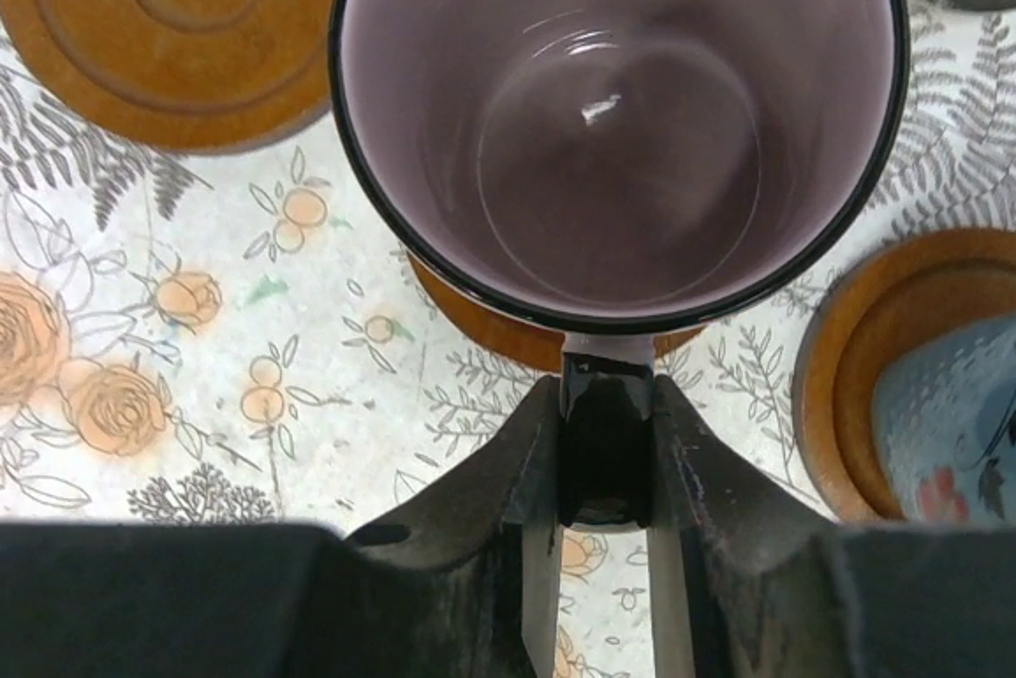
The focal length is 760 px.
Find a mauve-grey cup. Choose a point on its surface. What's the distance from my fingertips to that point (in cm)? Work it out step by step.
Where the fingertips would meet: pixel (605, 393), depth ≈ 14.9 cm
Mauve-grey cup: pixel (620, 30), depth ≈ 16.2 cm
Forward = object depth - fingertip depth = 16.2 - 14.9 = 1.3 cm
Right of the fingertips ≈ 0.3 cm
Down from the fingertips ≈ -7.5 cm
Straight-line distance = √(forward² + right² + down²) = √(1.3² + 0.3² + (-7.5)²) = 7.6 cm
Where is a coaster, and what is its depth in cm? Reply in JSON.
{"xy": [957, 277], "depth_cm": 23.6}
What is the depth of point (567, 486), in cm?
12.5
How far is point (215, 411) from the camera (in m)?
0.23
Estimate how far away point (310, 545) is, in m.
0.03
